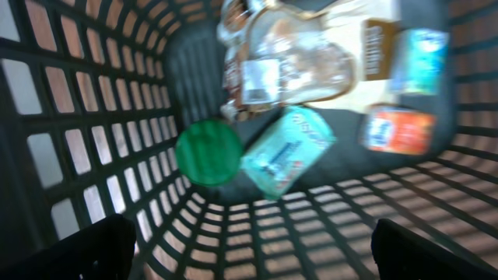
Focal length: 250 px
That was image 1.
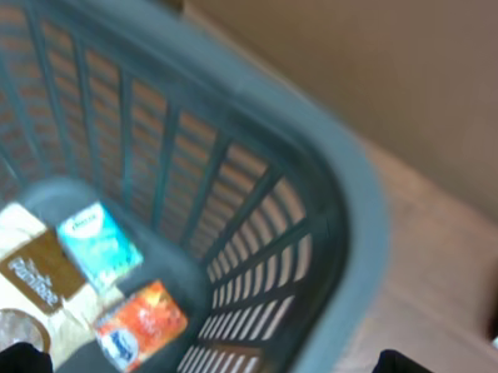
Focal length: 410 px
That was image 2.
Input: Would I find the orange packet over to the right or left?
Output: Left.
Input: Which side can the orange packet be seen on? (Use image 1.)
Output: Right.
